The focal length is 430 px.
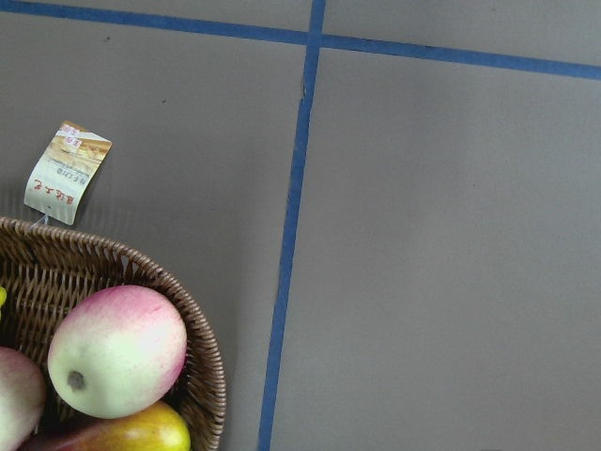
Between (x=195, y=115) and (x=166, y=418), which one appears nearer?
(x=166, y=418)

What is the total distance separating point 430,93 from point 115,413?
30.9 centimetres

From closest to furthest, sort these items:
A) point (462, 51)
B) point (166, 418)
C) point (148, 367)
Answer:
point (148, 367)
point (166, 418)
point (462, 51)

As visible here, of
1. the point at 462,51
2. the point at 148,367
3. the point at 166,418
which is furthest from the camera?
the point at 462,51

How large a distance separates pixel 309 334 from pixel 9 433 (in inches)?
8.33

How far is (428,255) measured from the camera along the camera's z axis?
335 mm

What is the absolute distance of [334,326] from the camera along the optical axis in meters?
0.34

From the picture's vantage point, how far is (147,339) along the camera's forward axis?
10.64 inches

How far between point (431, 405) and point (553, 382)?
9.6cm

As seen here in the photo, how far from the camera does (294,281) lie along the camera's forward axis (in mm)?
338

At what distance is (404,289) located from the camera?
1.102 ft

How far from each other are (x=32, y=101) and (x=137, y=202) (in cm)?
11.5

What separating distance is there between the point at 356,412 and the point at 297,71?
269mm

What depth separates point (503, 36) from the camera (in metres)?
0.33

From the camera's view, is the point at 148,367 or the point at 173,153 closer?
the point at 148,367

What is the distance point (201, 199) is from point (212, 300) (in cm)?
7.9

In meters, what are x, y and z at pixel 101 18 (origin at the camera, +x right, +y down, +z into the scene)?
(-0.155, -0.160, 0.336)

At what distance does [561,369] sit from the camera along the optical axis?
1.098ft

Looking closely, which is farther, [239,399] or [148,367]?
[239,399]

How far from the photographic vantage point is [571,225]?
33.1cm

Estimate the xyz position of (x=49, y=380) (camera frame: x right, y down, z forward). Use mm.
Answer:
(-188, 116, 322)

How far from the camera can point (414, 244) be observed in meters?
0.34

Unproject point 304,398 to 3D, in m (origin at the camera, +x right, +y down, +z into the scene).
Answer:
(0.002, 0.137, 0.341)
